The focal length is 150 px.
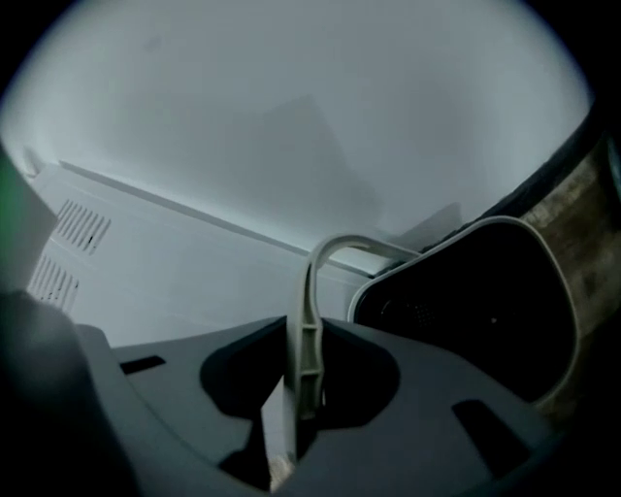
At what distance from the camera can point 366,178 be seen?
141 millimetres

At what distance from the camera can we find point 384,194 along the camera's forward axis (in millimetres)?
152

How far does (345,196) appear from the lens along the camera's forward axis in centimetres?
16.5
